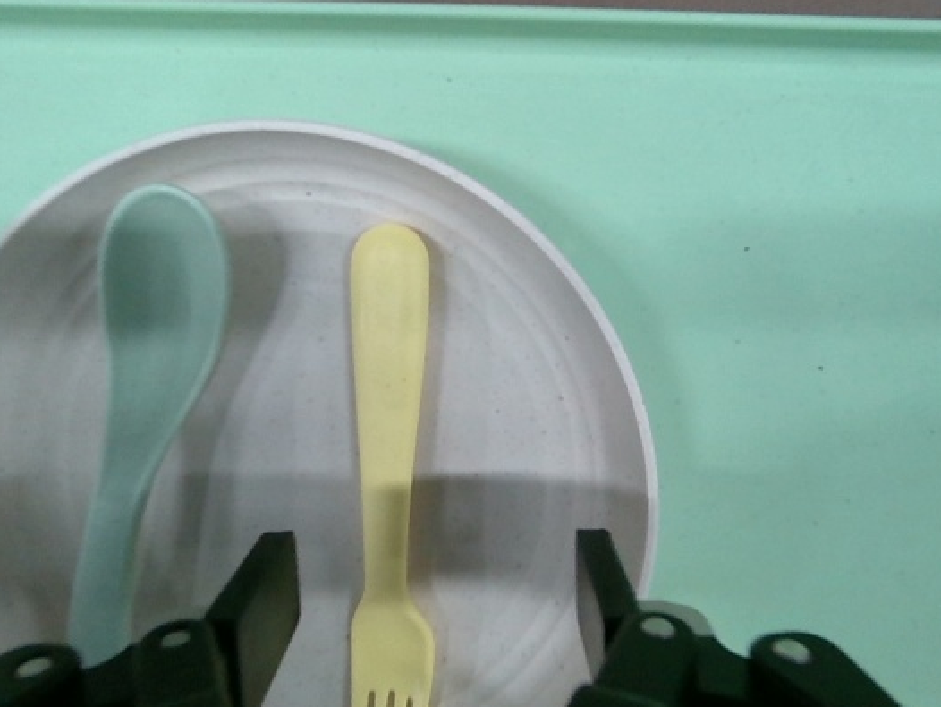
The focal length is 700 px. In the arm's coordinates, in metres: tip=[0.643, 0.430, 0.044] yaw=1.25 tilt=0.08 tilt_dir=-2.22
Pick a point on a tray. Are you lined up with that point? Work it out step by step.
Tray: at (796, 206)
Where the gripper would land: (453, 502)
Error right in the picture: about 0.095 m
Error up in the picture: about 0.084 m
Picture right, in the arm's axes = (cos(yaw), sin(yaw)) = (cos(1.25), sin(1.25)) = (0.315, 0.949)
Picture up, in the arm's axes = (-sin(yaw), cos(yaw)) = (-0.949, 0.315)
Move = error right * picture right + error up * picture up = 0.095 * (0.315, 0.949) + 0.084 * (-0.949, 0.315) = (-0.050, 0.117) m
Target = tip + move = (0.643, 0.430) + (-0.050, 0.117) = (0.593, 0.547) m
Length of the move = sqrt((-0.050)^2 + 0.117^2) = 0.127 m
Lined up (within 0.02 m)? 0.127 >= 0.02, so no
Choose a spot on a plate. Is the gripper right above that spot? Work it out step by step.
Plate: at (535, 442)
Where the gripper would land: (453, 502)
Error right in the picture: about 0.023 m
Error up in the picture: about 0.018 m
Picture right, in the arm's axes = (cos(yaw), sin(yaw)) = (cos(1.25), sin(1.25)) = (0.315, 0.949)
Picture up, in the arm's axes = (-sin(yaw), cos(yaw)) = (-0.949, 0.315)
Move = error right * picture right + error up * picture up = 0.023 * (0.315, 0.949) + 0.018 * (-0.949, 0.315) = (-0.010, 0.027) m
Target = tip + move = (0.643, 0.430) + (-0.010, 0.027) = (0.633, 0.457) m
Length of the move = sqrt((-0.010)^2 + 0.027^2) = 0.029 m
Lined up (within 0.02 m)? 0.029 >= 0.02, so no
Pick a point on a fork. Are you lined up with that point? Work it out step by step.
Fork: at (392, 639)
Where the gripper would land: (453, 502)
Error right in the picture: about -0.018 m
Error up in the picture: about -0.039 m
Picture right, in the arm's axes = (cos(yaw), sin(yaw)) = (cos(1.25), sin(1.25)) = (0.315, 0.949)
Picture up, in the arm's axes = (-sin(yaw), cos(yaw)) = (-0.949, 0.315)
Move = error right * picture right + error up * picture up = -0.018 * (0.315, 0.949) + (-0.039) * (-0.949, 0.315) = (0.031, -0.029) m
Target = tip + move = (0.643, 0.430) + (0.031, -0.029) = (0.674, 0.401) m
Length of the move = sqrt(0.031^2 + (-0.029)^2) = 0.042 m
Lined up (within 0.02 m)? 0.042 >= 0.02, so no
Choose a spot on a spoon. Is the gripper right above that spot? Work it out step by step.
Spoon: at (165, 276)
Where the gripper would land: (453, 502)
Error right in the picture: about -0.076 m
Error up in the picture: about 0.066 m
Picture right, in the arm's axes = (cos(yaw), sin(yaw)) = (cos(1.25), sin(1.25)) = (0.315, 0.949)
Picture up, in the arm's axes = (-sin(yaw), cos(yaw)) = (-0.949, 0.315)
Move = error right * picture right + error up * picture up = -0.076 * (0.315, 0.949) + 0.066 * (-0.949, 0.315) = (-0.087, -0.051) m
Target = tip + move = (0.643, 0.430) + (-0.087, -0.051) = (0.556, 0.379) m
Length of the move = sqrt((-0.087)^2 + (-0.051)^2) = 0.101 m
Lined up (within 0.02 m)? 0.101 >= 0.02, so no
